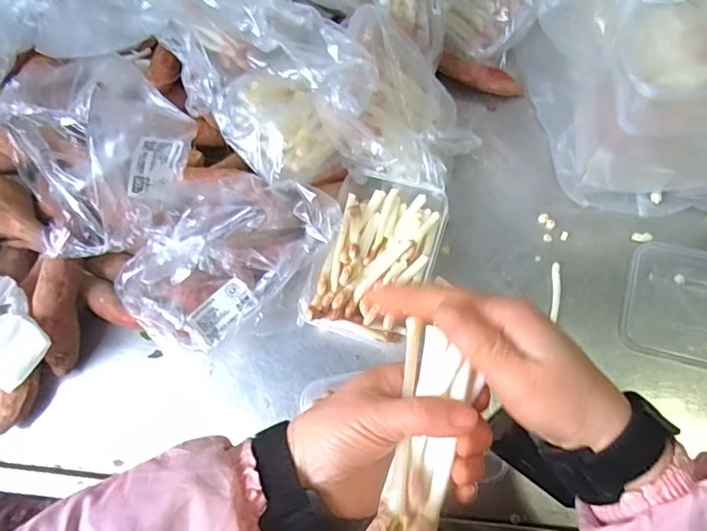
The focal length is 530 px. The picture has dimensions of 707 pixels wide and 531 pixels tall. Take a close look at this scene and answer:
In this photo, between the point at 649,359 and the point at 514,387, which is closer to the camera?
the point at 514,387

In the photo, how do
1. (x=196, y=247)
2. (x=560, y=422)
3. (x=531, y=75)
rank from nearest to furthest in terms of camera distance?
(x=560, y=422) → (x=196, y=247) → (x=531, y=75)

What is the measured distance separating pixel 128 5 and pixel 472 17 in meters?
0.336

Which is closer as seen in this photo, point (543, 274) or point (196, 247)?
point (196, 247)

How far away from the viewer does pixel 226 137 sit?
488 mm

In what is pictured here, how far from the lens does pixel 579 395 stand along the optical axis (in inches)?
9.90

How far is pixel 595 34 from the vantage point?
16.87 inches

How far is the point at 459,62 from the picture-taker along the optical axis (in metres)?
0.566

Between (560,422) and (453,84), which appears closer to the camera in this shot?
(560,422)

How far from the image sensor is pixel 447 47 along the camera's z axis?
56.7 centimetres

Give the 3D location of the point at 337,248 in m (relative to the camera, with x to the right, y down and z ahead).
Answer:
(-0.015, -0.017, 0.514)

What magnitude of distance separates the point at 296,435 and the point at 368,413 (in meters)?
0.042

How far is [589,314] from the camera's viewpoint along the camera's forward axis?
0.508 m

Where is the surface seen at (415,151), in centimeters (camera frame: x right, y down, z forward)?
(6.0, -10.9, 50.0)

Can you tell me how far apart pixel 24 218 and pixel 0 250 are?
46 millimetres

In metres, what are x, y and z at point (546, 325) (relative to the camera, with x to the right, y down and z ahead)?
(0.098, 0.030, 0.262)

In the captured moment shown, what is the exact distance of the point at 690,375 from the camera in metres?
0.482

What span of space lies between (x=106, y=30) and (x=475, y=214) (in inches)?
15.04

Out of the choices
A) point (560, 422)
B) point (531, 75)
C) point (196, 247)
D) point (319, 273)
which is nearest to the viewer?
point (560, 422)

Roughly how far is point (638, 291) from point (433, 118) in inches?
10.41

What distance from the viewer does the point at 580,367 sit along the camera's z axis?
0.257 metres

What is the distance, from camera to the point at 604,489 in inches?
10.25

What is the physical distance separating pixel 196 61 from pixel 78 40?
97mm
